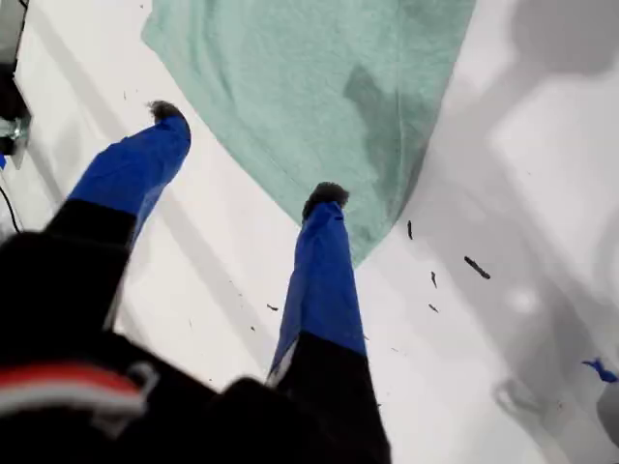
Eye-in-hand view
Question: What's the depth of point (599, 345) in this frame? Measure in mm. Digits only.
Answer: 212

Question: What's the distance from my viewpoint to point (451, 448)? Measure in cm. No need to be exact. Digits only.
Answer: 27

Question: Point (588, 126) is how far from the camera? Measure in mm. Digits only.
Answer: 192

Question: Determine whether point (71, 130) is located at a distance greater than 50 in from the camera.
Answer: no

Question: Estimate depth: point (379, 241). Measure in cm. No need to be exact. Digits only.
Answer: 27

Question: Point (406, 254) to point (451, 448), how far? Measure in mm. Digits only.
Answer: 114

